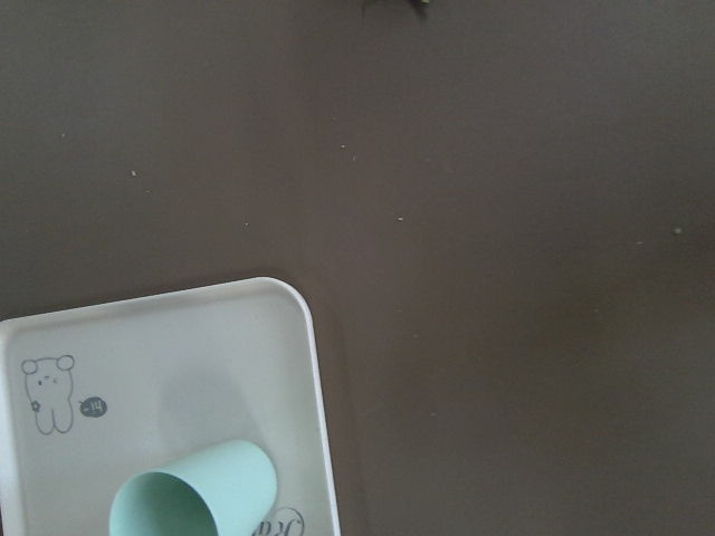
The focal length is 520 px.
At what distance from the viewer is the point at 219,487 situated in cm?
30.4

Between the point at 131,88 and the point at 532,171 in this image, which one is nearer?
the point at 532,171

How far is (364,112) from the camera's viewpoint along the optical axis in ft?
1.084

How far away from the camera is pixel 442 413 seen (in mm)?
316

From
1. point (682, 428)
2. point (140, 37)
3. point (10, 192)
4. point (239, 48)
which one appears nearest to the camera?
point (682, 428)

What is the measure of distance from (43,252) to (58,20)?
19.0cm

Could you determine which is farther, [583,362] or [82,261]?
[82,261]

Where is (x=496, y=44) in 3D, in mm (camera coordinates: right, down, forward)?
(81, -130, 302)

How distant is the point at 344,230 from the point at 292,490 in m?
0.180

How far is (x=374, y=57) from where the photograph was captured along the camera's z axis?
1.075 ft

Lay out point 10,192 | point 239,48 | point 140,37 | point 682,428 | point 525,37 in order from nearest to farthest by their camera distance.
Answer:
point 682,428
point 525,37
point 239,48
point 140,37
point 10,192

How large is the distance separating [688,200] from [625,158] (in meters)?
0.039

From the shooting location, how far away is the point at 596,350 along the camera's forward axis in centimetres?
28.6

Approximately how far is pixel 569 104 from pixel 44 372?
1.444ft

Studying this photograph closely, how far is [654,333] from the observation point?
0.907 ft

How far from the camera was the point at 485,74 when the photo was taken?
1.000 ft

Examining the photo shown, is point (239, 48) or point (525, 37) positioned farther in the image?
point (239, 48)

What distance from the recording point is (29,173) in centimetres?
43.1

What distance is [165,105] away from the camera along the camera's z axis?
1.256 feet

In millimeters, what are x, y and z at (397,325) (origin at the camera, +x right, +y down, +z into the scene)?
(24, 37, 325)

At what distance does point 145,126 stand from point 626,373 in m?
0.363

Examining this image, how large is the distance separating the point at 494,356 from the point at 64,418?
34.7 centimetres

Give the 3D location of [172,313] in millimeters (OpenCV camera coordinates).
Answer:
(-138, 35, 382)
